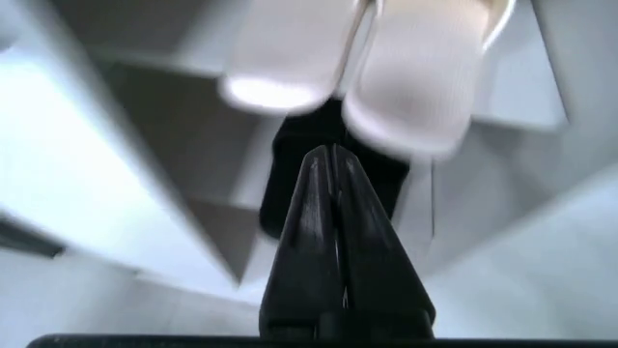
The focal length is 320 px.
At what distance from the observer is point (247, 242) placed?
2.100 ft

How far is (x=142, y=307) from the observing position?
0.72 meters

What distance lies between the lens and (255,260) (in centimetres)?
64.0

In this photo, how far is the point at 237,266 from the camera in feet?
2.05

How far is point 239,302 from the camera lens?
2.336ft

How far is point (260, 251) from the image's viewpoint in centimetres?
64.0
